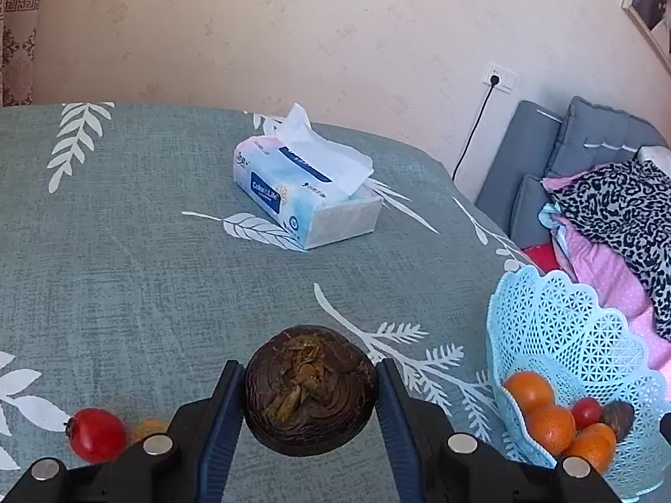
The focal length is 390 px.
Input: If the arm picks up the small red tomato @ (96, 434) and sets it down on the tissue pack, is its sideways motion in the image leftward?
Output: no
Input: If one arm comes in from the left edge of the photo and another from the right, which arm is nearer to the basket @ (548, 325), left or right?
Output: right
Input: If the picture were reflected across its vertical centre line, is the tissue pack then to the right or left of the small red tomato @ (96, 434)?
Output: left
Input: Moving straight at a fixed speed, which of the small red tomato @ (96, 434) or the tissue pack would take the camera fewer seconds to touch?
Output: the small red tomato
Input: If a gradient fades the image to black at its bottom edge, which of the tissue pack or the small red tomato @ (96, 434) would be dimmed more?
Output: the small red tomato
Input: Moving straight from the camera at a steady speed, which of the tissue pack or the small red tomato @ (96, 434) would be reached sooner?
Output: the small red tomato
